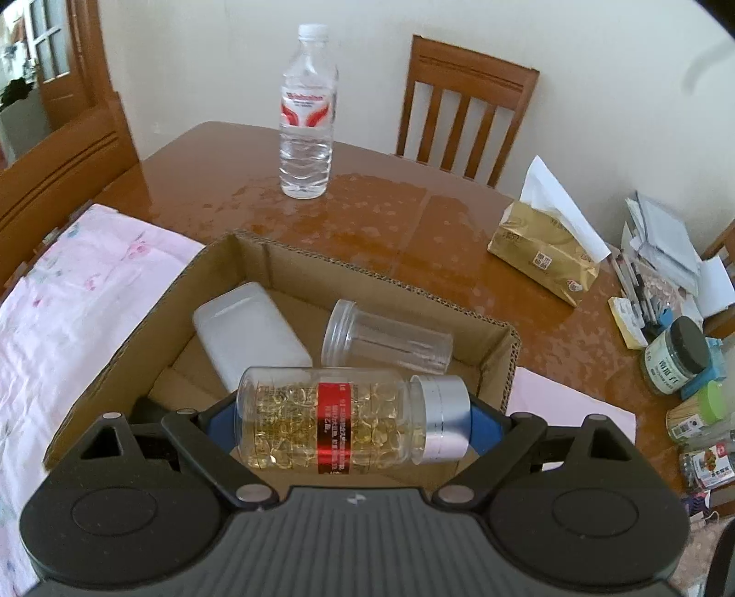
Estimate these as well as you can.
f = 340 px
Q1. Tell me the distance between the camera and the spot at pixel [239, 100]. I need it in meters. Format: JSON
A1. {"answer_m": 1.154}

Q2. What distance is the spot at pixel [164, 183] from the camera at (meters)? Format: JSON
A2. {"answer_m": 0.432}

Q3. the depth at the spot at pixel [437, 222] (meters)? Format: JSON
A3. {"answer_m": 0.412}

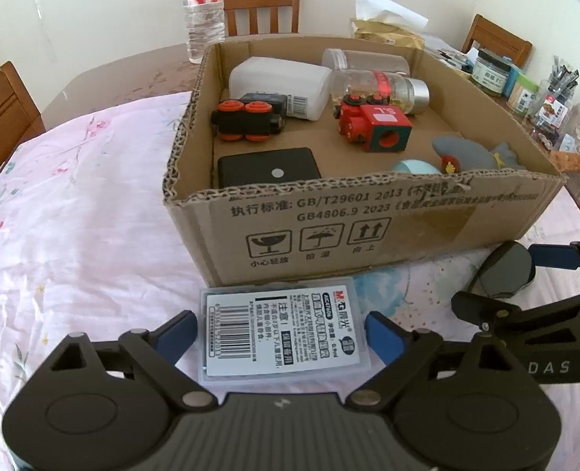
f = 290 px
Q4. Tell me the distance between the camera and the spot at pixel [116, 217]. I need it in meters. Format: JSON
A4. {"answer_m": 0.189}

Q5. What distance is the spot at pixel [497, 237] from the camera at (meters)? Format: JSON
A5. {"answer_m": 0.169}

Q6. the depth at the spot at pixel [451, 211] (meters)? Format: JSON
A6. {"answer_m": 0.133}

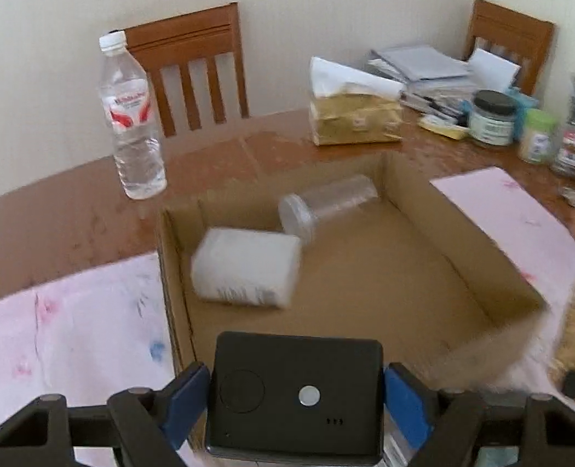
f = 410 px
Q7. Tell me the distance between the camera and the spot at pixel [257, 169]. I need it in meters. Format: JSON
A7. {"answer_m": 0.555}

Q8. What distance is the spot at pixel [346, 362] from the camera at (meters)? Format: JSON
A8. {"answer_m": 0.140}

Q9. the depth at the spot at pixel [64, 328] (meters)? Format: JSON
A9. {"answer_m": 0.352}

